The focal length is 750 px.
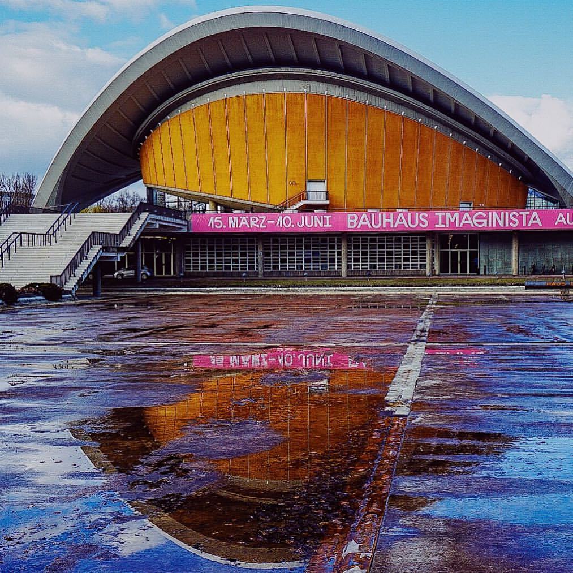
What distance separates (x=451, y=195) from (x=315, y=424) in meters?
51.8

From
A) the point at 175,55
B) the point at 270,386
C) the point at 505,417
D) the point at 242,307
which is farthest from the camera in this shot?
the point at 175,55

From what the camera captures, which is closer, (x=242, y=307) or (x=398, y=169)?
(x=242, y=307)

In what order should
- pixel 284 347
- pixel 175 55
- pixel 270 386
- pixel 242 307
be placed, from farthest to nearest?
pixel 175 55 > pixel 242 307 > pixel 284 347 > pixel 270 386

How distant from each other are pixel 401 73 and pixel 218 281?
797 inches

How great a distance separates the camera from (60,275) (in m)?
34.5

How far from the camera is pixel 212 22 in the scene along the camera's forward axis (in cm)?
5281

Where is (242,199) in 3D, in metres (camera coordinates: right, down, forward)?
(-3.43, -6.86, 59.31)

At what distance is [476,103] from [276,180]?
15.7 meters

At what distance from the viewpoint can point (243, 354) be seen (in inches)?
545

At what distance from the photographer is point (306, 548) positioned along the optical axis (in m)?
4.38

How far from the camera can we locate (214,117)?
59.0 meters

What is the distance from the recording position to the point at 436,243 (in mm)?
51562

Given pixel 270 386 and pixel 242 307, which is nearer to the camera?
pixel 270 386

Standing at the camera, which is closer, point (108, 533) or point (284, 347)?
point (108, 533)

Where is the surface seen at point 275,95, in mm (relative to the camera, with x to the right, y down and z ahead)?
(-855, -14451, 56906)

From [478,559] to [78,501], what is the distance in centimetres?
275

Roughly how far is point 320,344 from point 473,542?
11.1 m

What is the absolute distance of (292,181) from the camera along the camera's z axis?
57469 mm

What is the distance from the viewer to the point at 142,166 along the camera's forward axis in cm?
6712

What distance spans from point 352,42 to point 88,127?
21883 mm

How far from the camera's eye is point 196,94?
6012 centimetres

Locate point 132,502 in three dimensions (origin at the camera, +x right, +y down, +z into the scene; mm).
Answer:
(-1069, 1501, 5230)
